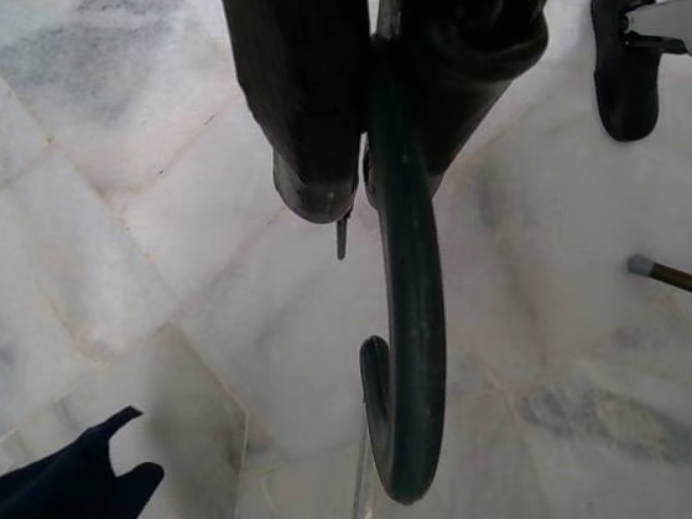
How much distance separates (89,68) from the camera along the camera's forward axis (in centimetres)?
61.3

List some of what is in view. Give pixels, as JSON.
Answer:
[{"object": "dark hanger hook", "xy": [410, 356]}]

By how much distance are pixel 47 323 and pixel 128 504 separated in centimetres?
29.6

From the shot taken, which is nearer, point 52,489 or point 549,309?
point 52,489

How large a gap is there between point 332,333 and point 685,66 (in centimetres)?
55.7

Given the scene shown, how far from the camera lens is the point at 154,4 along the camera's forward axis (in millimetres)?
604

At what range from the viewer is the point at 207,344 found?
26.01 inches

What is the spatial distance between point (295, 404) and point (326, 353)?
8.3cm

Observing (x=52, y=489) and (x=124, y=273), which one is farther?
(x=124, y=273)

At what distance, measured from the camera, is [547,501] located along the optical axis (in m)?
0.702

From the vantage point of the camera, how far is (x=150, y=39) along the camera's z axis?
609 mm

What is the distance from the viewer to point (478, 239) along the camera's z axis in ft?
2.129

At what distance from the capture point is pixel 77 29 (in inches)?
23.88

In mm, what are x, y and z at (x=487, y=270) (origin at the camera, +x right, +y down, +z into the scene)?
(183, 14, 655)

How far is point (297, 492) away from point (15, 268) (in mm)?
488

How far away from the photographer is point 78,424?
26.56 inches

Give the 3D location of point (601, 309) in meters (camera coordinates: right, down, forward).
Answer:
(0.336, 0.065, 0.666)
